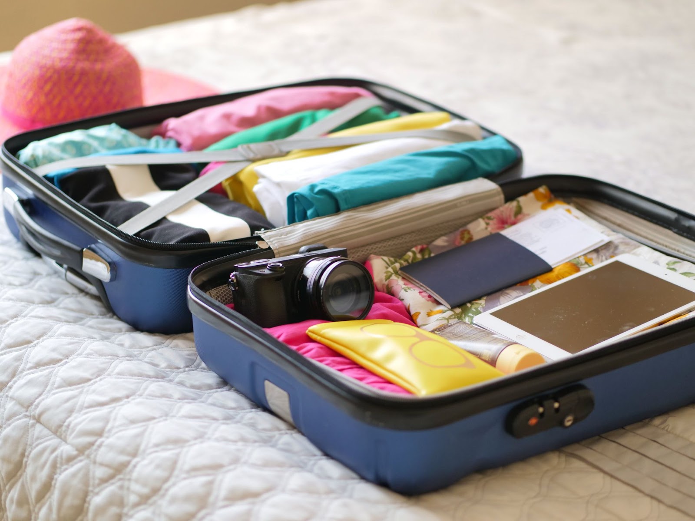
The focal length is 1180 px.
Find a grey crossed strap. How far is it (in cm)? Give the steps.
Position in the image: (243, 156)
Edges: (38, 173), (468, 135)
Size in pixels = √((468 − 38)² + (173 − 135)²) = 432 px
Real size ≈ 46.5 cm
Distance from the camera = focal length × real size / size in pixels = 1180 × 46.5 / 432 = 127.0 cm
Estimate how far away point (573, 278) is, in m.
1.131
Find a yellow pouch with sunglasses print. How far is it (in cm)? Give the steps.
Position in the image: (404, 355)
Edges: (306, 330), (500, 376)
Size in pixels = √((500 − 306)² + (376 − 330)²) = 199 px
Real size ≈ 16.2 cm
Distance from the camera = focal length × real size / size in pixels = 1180 × 16.2 / 199 = 96.1 cm
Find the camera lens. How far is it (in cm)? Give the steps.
Position in the image: (338, 288)
Edges: (303, 270), (371, 305)
Size in pixels = √((371 − 303)² + (305 − 270)²) = 76 px
Real size ≈ 6.7 cm
Distance from the camera = focal length × real size / size in pixels = 1180 × 6.7 / 76 = 104.0 cm
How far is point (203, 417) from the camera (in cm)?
98.4
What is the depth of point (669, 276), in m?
1.116
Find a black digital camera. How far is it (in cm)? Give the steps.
Position in the image: (302, 288)
Edges: (232, 290), (372, 285)
Size in pixels = √((372 − 232)² + (290 − 285)²) = 140 px
Real size ≈ 12.3 cm
Distance from the camera = focal length × real size / size in pixels = 1180 × 12.3 / 140 = 103.7 cm
